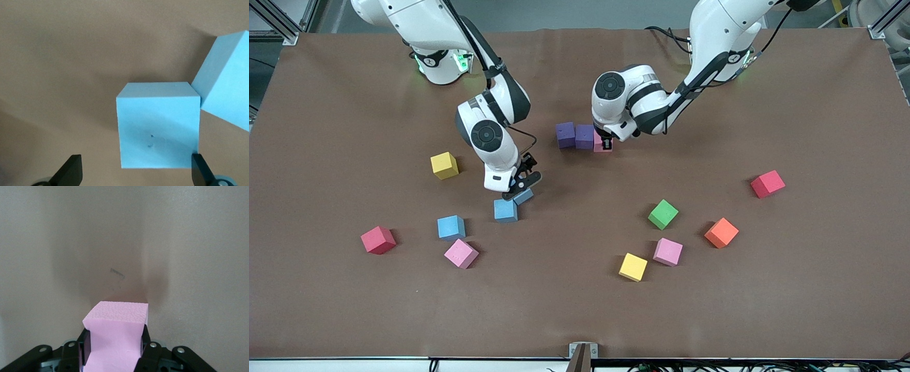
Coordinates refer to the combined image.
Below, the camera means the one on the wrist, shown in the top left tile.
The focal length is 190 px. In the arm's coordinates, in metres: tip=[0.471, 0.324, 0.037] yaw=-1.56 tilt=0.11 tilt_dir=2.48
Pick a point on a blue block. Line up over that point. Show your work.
Blue block: at (158, 123)
Going straight down, the gripper lands at: (136, 157)
Offset right in the picture: about 0.020 m
Offset up in the picture: about 0.039 m
Picture right, in the arm's axes = (cos(yaw), sin(yaw)) = (cos(-1.56), sin(-1.56)) = (0.011, -1.000)
Picture up, in the arm's axes = (-sin(yaw), cos(yaw)) = (1.000, 0.011)
Move = offset right * picture right + offset up * picture up = 0.020 * (0.011, -1.000) + 0.039 * (1.000, 0.011) = (0.039, -0.020) m
New position = tip + move = (0.471, 0.324) + (0.039, -0.020) = (0.510, 0.304) m
Length of the move = sqrt(0.039^2 + (-0.020)^2) = 0.044 m
Lined up before moving (within 0.02 m)? 0.044 >= 0.02, so no
